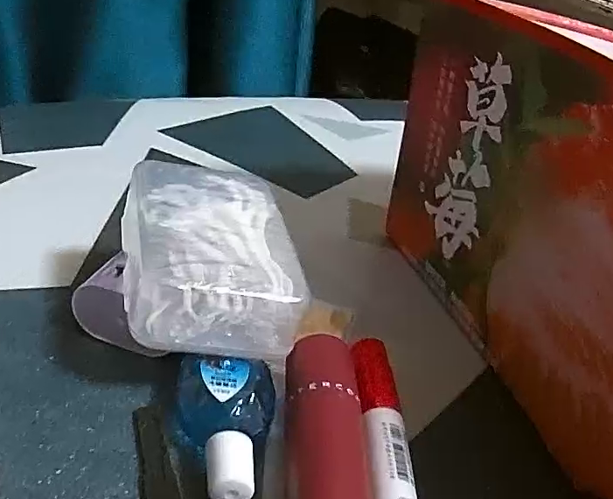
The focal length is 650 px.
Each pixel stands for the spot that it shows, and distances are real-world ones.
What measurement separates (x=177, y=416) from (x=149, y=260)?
4.9 cm

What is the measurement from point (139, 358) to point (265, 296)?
5.4 cm

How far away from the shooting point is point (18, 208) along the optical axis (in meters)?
0.300

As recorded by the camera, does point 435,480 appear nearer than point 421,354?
Yes

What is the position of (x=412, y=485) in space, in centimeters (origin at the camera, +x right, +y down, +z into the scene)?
(3.1, 6.3, 17.1)

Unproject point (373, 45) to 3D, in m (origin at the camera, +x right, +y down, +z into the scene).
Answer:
(0.119, -0.328, 1.016)

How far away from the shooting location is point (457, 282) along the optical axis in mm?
268

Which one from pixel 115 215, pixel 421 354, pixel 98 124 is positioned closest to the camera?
pixel 421 354

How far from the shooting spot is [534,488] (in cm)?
19.6

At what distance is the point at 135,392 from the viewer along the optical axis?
20.2cm

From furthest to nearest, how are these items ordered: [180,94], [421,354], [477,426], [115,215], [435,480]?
[180,94]
[115,215]
[421,354]
[477,426]
[435,480]

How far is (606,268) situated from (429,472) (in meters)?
0.084

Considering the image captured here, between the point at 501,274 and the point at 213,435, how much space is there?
12.7cm

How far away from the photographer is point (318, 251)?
0.303 metres

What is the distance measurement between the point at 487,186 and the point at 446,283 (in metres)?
0.052

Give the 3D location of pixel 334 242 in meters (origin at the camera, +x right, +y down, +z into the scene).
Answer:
(0.013, -0.004, 0.314)

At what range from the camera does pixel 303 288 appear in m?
0.205

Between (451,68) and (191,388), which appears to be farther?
(451,68)

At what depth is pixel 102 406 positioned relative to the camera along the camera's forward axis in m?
0.194

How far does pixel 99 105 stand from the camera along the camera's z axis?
45.0cm

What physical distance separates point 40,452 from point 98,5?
37.1 centimetres

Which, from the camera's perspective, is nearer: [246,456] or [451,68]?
[246,456]

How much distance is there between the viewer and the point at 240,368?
0.638 feet
